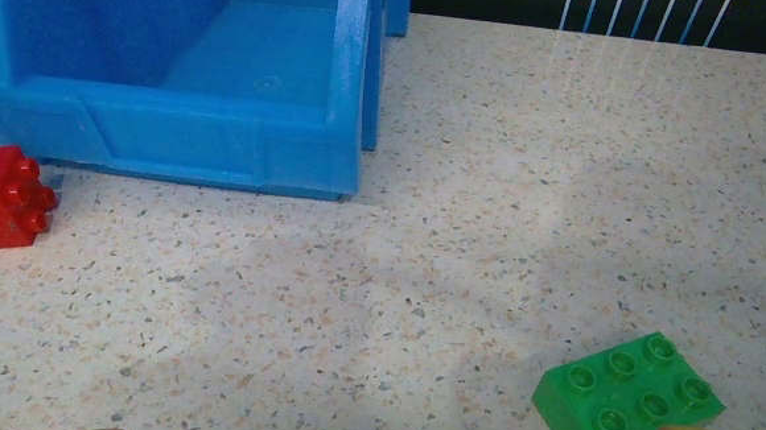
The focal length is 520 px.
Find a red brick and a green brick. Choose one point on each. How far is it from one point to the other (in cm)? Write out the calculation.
Red brick: at (5, 197), depth ≈ 20.8 cm
Green brick: at (627, 402), depth ≈ 16.3 cm
Difference across the image ≈ 24.1 cm
Depth difference = 20.8 - 16.3 = 4.5 cm
Total distance = √(difference across the image² + depth difference²) = √(24.1² + 4.5²) = 24.5 cm
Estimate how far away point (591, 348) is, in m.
0.198
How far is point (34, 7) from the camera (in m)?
0.210
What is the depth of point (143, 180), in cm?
25.5
